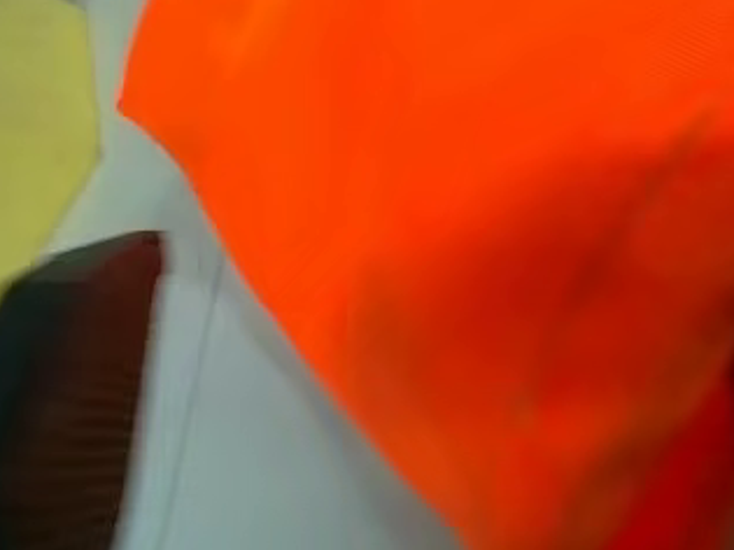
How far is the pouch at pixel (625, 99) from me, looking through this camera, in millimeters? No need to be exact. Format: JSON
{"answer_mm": 90}

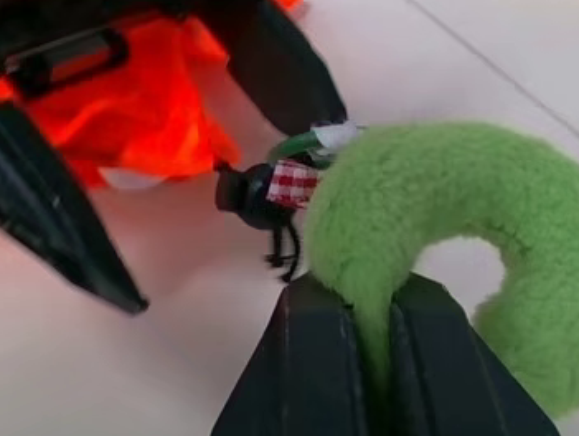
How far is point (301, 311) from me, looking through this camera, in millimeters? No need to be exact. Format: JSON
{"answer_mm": 76}

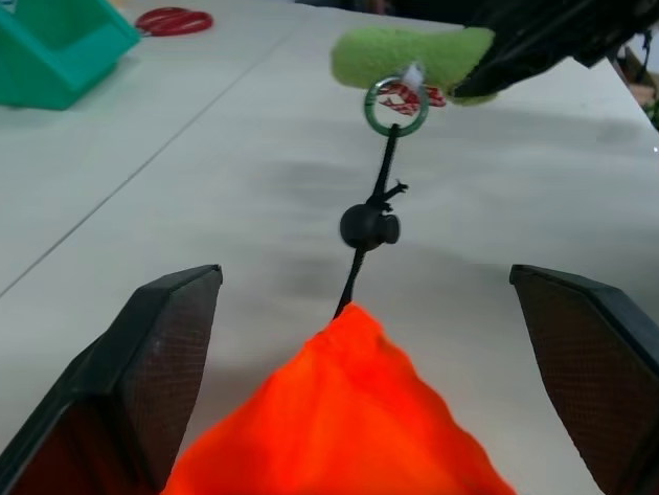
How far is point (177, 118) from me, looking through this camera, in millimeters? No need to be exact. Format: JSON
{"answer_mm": 343}

